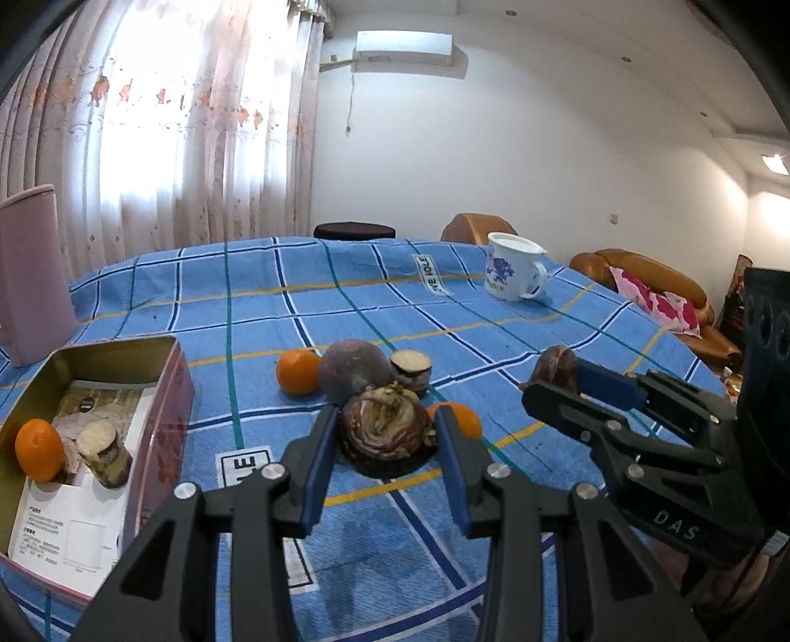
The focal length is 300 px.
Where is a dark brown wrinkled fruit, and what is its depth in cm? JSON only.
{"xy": [388, 435], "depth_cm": 10.4}
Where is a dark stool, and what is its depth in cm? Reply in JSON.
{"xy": [346, 230], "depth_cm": 202.2}
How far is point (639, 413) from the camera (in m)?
0.216
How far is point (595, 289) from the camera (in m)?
0.425
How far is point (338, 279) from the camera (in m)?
0.429
